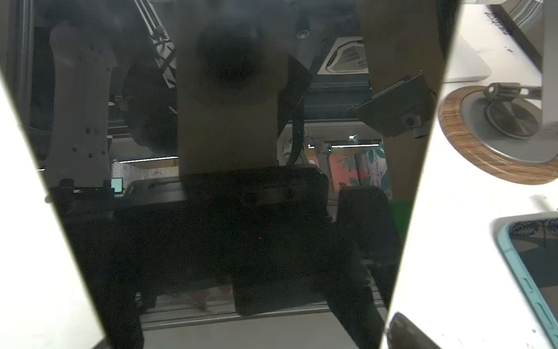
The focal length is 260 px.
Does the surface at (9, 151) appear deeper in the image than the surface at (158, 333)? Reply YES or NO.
YES
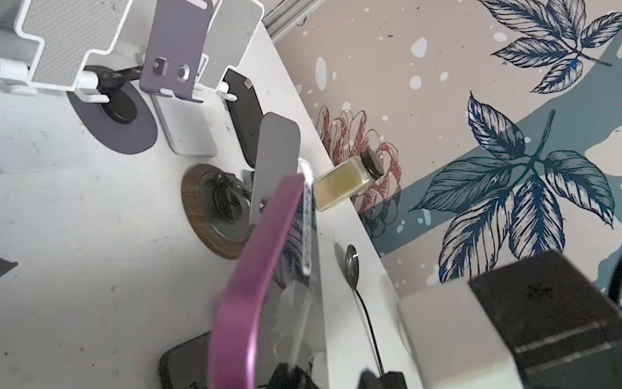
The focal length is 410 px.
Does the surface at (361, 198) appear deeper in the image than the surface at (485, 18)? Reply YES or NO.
YES
